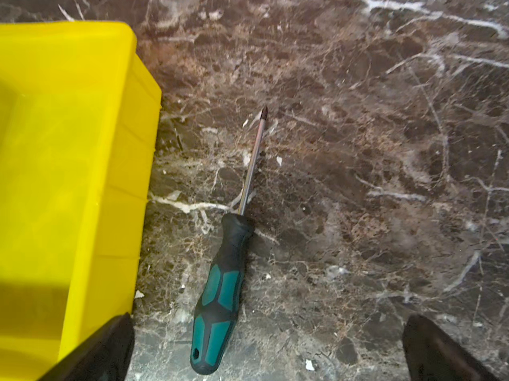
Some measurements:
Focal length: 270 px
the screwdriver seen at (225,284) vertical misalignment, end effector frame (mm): 69 down
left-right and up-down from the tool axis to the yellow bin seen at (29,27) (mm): 190 to the left, 88 up
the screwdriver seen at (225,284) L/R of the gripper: left
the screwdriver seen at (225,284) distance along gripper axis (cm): 8
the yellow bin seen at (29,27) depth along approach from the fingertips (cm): 18
